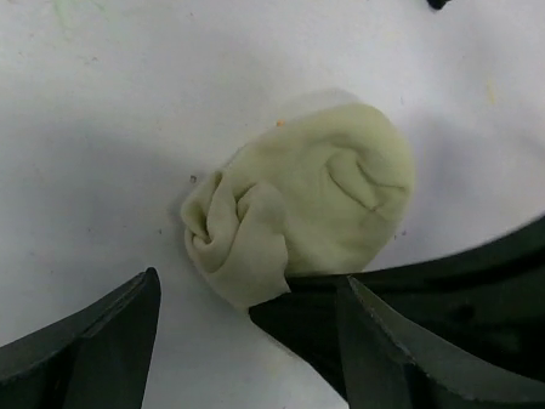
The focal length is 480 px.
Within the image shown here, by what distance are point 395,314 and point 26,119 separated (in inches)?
4.77

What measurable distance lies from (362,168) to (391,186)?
15mm

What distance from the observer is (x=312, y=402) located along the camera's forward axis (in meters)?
0.23

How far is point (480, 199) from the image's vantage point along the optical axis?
28.1 cm

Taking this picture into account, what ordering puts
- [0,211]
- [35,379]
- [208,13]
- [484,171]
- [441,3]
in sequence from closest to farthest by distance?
[35,379], [0,211], [208,13], [441,3], [484,171]

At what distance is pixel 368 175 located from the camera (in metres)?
0.19

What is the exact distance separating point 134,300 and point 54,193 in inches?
2.20

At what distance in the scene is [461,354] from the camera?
0.09m

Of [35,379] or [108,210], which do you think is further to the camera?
[108,210]

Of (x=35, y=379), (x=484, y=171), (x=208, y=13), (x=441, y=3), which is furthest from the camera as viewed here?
(x=484, y=171)

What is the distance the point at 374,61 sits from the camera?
0.714ft

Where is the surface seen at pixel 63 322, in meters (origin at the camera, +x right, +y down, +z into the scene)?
(-0.045, 0.025, 0.100)

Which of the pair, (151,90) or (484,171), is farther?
(484,171)

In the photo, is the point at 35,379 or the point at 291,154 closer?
the point at 35,379

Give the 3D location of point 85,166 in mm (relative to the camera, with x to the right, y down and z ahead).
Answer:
(-62, -12, 156)

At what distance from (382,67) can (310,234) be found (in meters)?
0.09

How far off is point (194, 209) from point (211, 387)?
0.08 metres

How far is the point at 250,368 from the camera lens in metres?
0.21

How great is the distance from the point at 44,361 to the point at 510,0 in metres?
0.29

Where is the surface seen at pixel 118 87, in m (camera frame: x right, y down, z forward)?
(-0.051, -0.038, 0.158)

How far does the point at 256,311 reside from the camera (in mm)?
180

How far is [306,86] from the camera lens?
0.656ft

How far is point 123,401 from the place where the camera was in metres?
0.11
